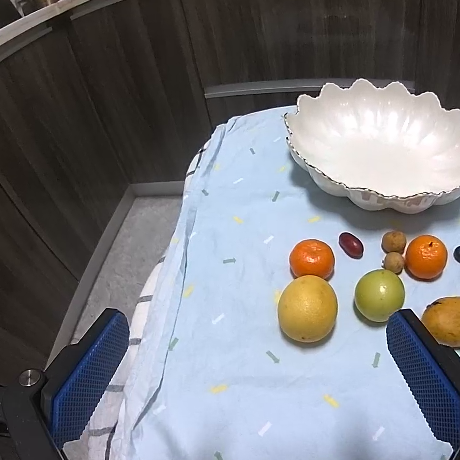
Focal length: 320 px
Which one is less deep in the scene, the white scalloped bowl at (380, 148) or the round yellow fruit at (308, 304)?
The round yellow fruit.
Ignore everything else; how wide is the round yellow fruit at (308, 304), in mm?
51 mm.
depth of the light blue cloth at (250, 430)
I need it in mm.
227 mm.
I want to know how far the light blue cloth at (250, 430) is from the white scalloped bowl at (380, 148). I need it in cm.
41.9 cm.
